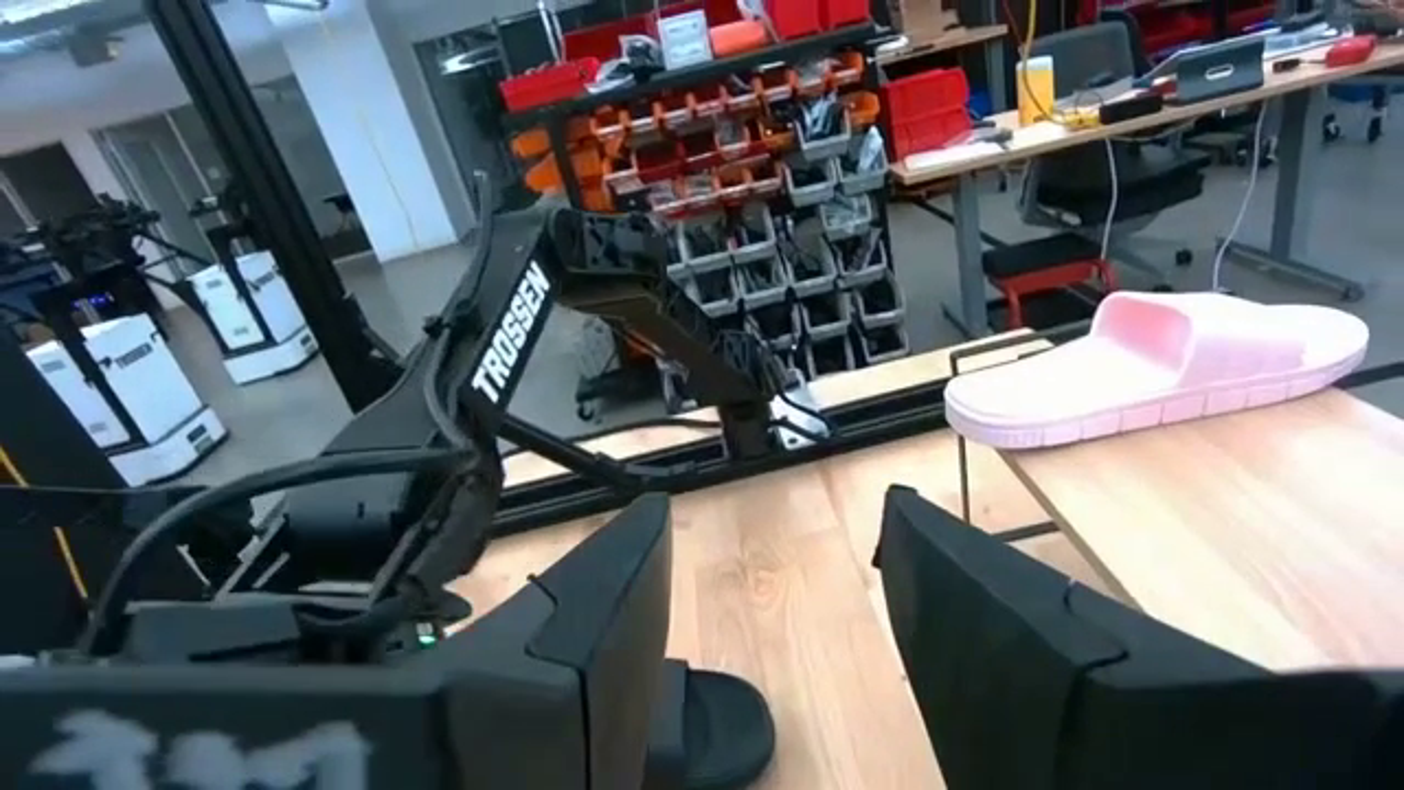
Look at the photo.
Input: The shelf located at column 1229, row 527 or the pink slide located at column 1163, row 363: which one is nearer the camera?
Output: The shelf.
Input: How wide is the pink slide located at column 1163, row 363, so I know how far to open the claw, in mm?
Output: ~90 mm.
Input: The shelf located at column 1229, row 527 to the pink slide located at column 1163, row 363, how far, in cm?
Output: ~12.2 cm.
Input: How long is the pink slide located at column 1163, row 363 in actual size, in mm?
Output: ~252 mm.
